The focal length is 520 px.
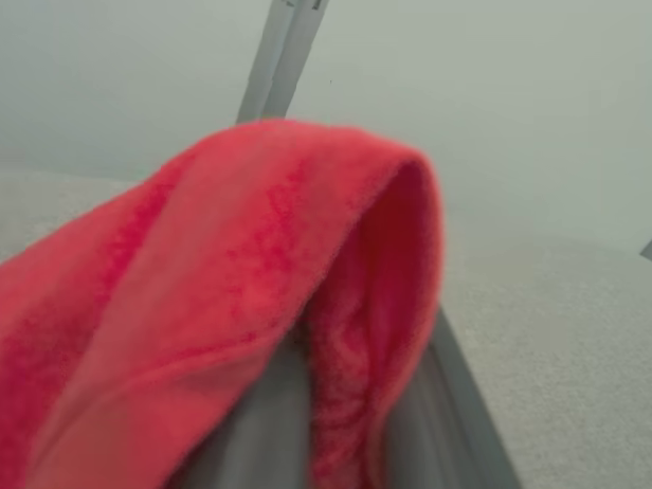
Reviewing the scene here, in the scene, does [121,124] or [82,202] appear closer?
[82,202]

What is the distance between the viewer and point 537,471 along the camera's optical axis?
0.30m

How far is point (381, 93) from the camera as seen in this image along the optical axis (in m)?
0.73

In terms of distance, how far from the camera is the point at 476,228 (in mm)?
532

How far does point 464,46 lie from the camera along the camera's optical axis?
713 mm

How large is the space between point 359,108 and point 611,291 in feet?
1.32

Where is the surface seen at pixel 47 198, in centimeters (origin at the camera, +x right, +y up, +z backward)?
(-18.6, 3.1, -34.3)

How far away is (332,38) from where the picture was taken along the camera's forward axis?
2.141 feet

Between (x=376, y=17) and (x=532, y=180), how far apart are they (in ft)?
1.52

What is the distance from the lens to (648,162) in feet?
3.26

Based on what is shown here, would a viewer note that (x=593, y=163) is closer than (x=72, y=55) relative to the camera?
No

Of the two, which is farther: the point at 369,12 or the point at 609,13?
the point at 609,13

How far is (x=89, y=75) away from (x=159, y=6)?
0.12 meters

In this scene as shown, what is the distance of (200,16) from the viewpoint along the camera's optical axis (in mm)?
576

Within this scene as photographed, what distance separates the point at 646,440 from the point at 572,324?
10.4 cm

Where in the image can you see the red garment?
(130,329)

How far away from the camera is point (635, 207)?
1079 mm

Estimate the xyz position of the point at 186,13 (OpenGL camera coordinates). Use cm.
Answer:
(-16.2, 26.8, -57.0)
